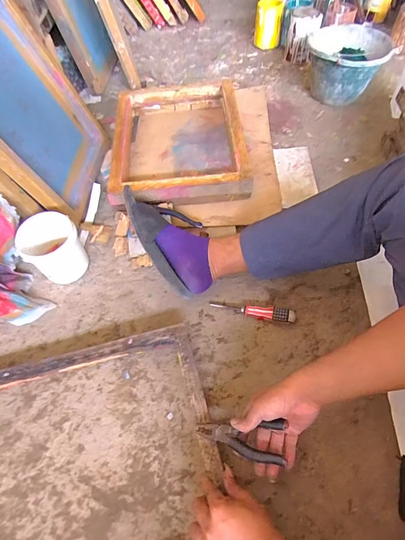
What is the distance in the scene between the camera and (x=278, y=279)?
2.333 feet

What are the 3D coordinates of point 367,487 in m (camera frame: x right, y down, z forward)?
(0.259, 0.342, 0.492)

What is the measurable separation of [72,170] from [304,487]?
845mm

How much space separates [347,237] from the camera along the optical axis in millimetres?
553

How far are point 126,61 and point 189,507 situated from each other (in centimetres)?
121.8

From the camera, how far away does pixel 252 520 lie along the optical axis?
1.312ft

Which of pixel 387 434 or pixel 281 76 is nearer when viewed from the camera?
pixel 387 434

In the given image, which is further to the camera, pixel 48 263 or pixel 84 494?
pixel 48 263

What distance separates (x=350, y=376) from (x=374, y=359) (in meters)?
0.04

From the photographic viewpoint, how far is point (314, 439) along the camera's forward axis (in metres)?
0.54

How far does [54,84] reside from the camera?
0.80 metres

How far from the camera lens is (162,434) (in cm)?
56.1

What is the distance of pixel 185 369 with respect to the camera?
23.03 inches

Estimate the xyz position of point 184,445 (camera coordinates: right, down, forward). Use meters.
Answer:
(-0.032, 0.310, 0.551)

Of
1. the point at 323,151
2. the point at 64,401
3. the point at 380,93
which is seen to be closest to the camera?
the point at 64,401

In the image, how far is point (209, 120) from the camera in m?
0.98

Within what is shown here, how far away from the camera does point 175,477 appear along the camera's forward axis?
0.52 meters

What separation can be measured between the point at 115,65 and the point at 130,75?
132 millimetres

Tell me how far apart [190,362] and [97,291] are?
0.28 m

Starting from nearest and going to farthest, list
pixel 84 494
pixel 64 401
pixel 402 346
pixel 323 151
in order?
1. pixel 402 346
2. pixel 84 494
3. pixel 64 401
4. pixel 323 151

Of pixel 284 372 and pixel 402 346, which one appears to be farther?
pixel 284 372

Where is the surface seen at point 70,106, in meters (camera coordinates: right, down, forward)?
(-0.346, -0.428, 0.844)

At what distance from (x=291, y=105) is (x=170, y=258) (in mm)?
692
